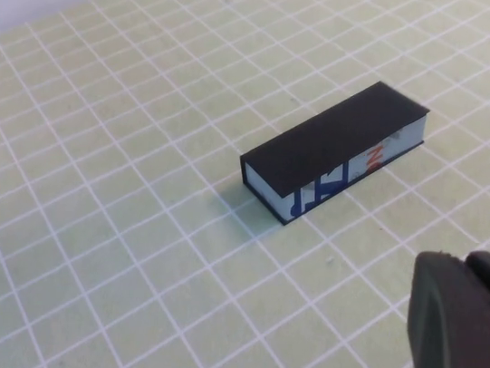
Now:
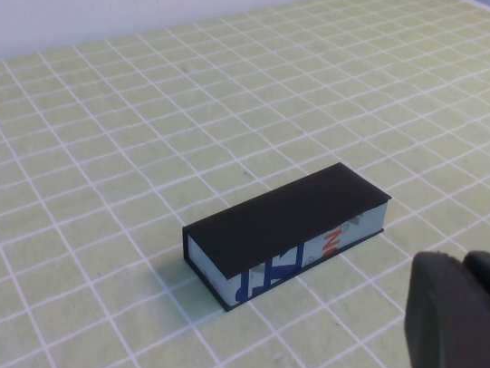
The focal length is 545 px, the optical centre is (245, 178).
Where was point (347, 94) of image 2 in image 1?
[387, 8]
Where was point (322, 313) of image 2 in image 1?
[368, 220]
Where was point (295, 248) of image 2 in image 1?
[341, 166]
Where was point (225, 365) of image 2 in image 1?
[286, 269]
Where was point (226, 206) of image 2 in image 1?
[277, 132]
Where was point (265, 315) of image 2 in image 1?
[318, 226]
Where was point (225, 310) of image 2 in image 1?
[283, 224]
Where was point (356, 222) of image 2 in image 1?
[396, 137]
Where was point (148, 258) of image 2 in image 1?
[213, 185]
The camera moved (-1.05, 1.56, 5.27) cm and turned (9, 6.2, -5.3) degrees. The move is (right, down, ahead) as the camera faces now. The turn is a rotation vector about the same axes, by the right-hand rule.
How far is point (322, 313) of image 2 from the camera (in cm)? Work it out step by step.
Same point in image 1: (368, 220)
Lens distortion: small
Corrected for the turn = (368, 220) rotated by (-9, -6.2, 5.3) degrees = (301, 315)
Parallax in x = 301 - 322 = -21 px
Pixels from centre = 301 - 245 = 56 px
Depth = (focal length · move right - pixels from centre · move ahead) / parallax = (545 · (-1.05) - 56 · 5.27) / (-21) = (-572.25 - 295.12) / (-21) = -867.37 / (-21) = 41.3 cm
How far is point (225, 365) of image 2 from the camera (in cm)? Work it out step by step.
Same point in image 1: (286, 269)
Lens distortion: small
Corrected for the turn = (286, 269) rotated by (-9, -6.2, 5.3) degrees = (214, 361)
Parallax in x = 214 - 225 = -11 px
Pixels from centre = 214 - 245 = -31 px
Depth = (focal length · move right - pixels from centre · move ahead) / parallax = (545 · (-1.05) - (-31) · 5.27) / (-11) = (-572.25 - (-163.37)) / (-11) = -408.88 / (-11) = 37.2 cm
